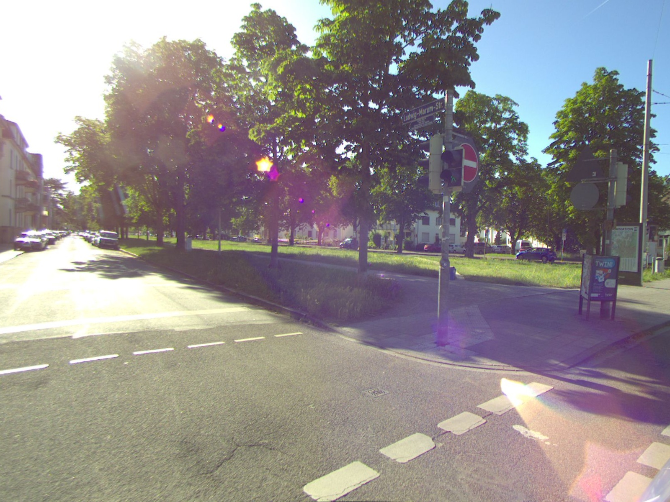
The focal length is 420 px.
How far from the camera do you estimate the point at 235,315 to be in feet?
27.6

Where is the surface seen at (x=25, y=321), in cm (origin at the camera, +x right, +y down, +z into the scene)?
(-534, 118, 749)

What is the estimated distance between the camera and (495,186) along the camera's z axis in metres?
38.4

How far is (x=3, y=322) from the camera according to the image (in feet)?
24.4

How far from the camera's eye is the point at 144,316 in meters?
8.09

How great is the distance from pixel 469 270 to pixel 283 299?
1179 centimetres

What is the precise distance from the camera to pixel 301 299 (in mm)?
9252

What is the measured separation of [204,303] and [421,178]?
5.91 metres

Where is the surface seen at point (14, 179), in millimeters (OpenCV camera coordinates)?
(-38598, -8337, 52049)

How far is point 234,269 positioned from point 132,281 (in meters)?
4.01

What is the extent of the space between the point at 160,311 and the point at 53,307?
2244 mm

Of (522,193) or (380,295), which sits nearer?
(380,295)

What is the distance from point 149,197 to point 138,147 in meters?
11.7

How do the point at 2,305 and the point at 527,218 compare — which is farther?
the point at 527,218

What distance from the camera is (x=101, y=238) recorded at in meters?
44.3

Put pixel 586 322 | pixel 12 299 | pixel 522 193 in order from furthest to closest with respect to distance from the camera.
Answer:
pixel 522 193 → pixel 12 299 → pixel 586 322

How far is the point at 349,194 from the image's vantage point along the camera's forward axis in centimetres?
5373

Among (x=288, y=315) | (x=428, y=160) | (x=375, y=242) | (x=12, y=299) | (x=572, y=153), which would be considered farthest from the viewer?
(x=375, y=242)

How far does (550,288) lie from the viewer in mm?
12525

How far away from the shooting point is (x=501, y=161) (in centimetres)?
3439

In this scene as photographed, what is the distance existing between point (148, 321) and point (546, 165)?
102ft

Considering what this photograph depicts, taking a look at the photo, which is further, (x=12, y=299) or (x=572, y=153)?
(x=572, y=153)

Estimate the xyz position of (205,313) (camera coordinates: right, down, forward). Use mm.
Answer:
(-2633, 1225, 8666)
